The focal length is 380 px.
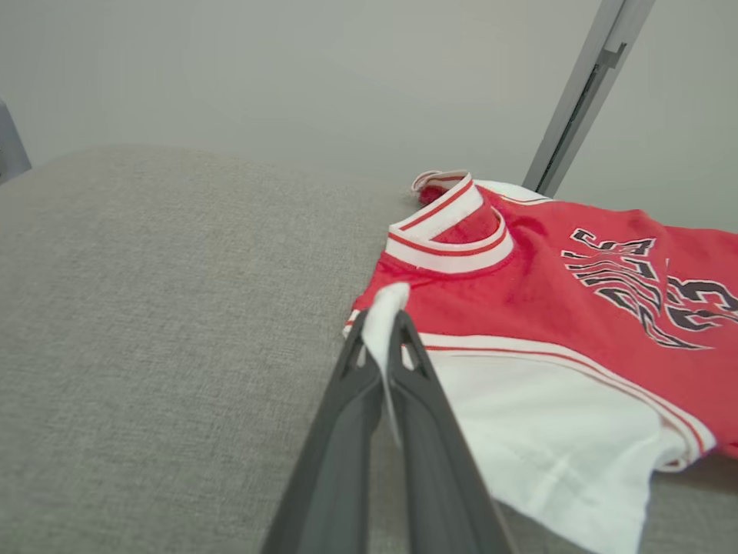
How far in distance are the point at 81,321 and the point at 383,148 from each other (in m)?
0.563

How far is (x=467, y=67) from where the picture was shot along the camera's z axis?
1.881 ft

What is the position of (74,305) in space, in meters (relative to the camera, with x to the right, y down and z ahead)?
(-0.150, 0.014, 0.197)

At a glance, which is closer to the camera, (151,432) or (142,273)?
(151,432)

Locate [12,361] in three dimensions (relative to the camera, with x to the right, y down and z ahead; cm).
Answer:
(-15.8, 3.7, 16.9)

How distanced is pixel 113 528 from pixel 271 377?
0.248ft

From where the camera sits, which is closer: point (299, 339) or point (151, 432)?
point (151, 432)

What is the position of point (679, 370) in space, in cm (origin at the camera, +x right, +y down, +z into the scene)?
(16.2, 4.8, 18.1)

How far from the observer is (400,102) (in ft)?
2.025

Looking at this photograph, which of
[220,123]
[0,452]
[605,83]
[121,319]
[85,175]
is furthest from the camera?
[220,123]

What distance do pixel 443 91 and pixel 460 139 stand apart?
0.273ft

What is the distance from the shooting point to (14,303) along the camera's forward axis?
0.195 meters

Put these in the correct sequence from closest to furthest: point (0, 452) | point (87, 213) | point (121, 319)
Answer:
point (0, 452) → point (121, 319) → point (87, 213)

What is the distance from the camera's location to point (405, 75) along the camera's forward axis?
0.591 meters

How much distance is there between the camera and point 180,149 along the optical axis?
1.229ft

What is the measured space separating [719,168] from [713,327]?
1.913ft

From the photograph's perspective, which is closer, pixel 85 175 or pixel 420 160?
pixel 85 175

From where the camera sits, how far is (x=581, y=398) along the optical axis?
137 millimetres

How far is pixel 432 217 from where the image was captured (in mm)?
248

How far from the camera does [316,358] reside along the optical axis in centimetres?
18.3

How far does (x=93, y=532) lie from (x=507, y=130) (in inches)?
26.73

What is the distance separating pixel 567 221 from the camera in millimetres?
304

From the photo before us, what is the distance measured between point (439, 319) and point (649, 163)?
0.648 metres
